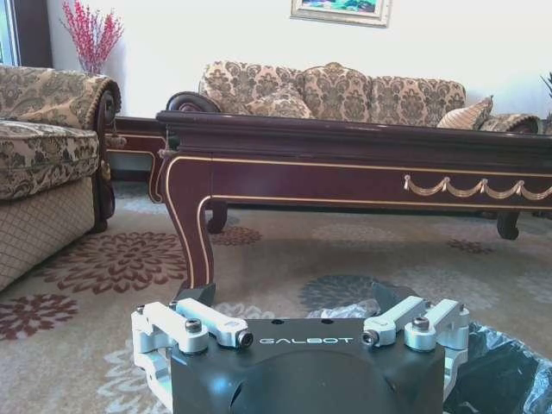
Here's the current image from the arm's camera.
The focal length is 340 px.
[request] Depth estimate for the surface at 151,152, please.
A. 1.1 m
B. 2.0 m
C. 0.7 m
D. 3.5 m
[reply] B
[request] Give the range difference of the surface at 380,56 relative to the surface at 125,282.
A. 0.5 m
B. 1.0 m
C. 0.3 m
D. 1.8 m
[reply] D
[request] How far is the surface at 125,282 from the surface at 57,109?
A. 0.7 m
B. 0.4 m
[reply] A
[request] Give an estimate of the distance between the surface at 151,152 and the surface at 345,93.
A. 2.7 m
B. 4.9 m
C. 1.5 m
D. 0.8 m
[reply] C
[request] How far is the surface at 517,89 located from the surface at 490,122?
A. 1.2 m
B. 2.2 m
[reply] A
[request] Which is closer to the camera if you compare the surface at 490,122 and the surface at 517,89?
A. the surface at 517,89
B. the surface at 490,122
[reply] B
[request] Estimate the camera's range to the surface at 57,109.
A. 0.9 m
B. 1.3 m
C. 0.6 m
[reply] B
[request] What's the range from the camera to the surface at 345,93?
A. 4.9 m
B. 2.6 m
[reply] B
